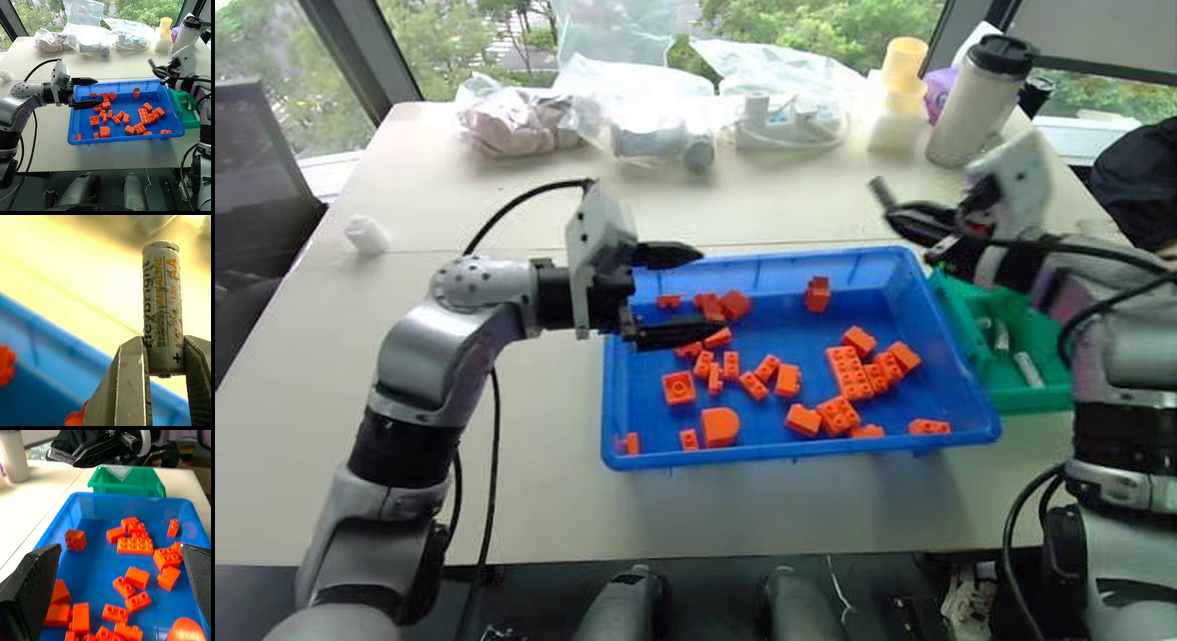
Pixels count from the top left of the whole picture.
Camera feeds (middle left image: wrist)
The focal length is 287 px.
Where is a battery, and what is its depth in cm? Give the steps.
Position in the image: (162, 306)
Endpoints: (144, 308), (181, 308)
Size in the image = 181 - 144 = 37 px
Real size: about 1.3 cm
Distance from the camera = focal length * real size / size in the image = 287 * 1.3 / 37 = 10.1 cm
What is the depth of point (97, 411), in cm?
6.5
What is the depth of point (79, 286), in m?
0.317
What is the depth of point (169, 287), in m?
0.099
